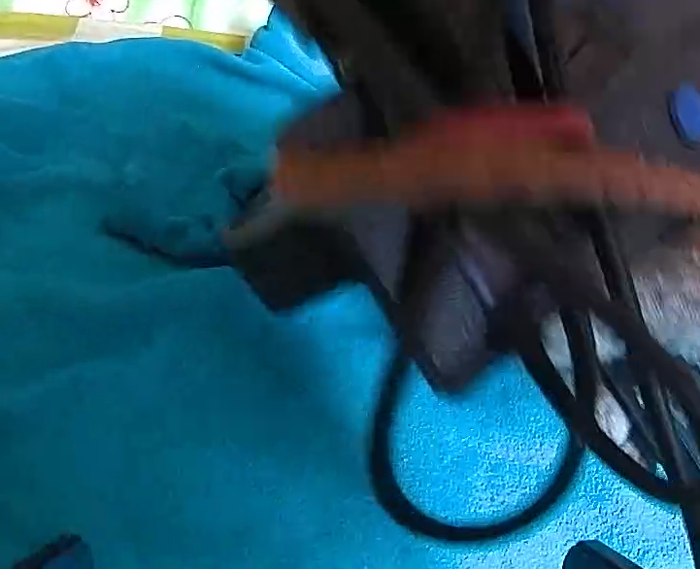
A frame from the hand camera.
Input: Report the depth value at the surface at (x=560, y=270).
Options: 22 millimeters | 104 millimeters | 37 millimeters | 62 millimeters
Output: 104 millimeters
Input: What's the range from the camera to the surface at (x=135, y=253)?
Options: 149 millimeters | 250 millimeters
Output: 250 millimeters
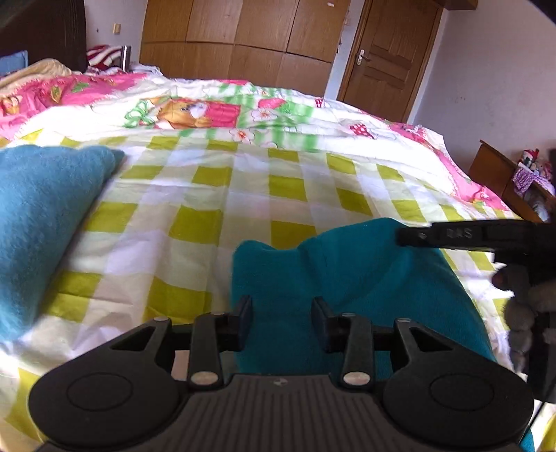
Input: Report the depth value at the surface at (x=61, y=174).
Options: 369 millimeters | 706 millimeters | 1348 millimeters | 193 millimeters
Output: 193 millimeters
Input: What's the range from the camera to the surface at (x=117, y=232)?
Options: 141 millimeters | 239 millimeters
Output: 239 millimeters
